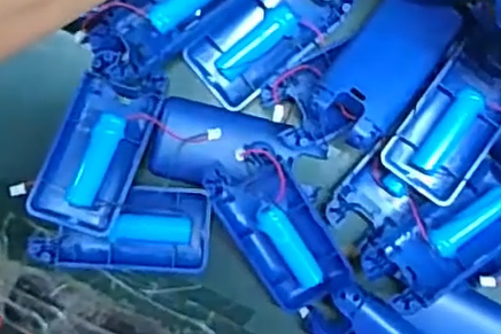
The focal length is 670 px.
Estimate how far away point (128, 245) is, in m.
0.356
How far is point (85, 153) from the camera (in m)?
0.344
